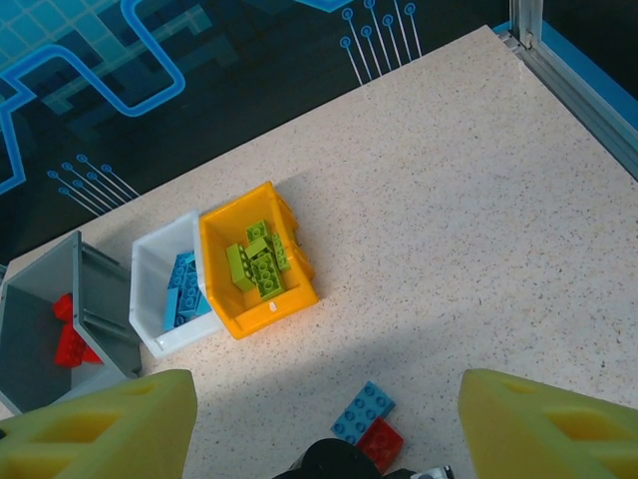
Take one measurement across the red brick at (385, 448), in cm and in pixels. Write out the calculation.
Physical span ≈ 3.5 cm
Edge pixels: (366, 432), (396, 458)
Span in the image = √((396 − 366)² + (458 − 432)²) = 40 px
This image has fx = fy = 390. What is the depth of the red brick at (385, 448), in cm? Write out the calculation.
Depth = focal length × physical span ÷ span in the image = 390 × 3.5 ÷ 40 = 34.1 cm
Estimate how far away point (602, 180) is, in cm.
43.6
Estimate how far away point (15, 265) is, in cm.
86.8
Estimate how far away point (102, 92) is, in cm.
63.2
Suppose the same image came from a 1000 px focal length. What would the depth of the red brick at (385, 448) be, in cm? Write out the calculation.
Depth = focal length × physical span ÷ span in the image = 1000 × 3.5 ÷ 40 = 87.5 cm
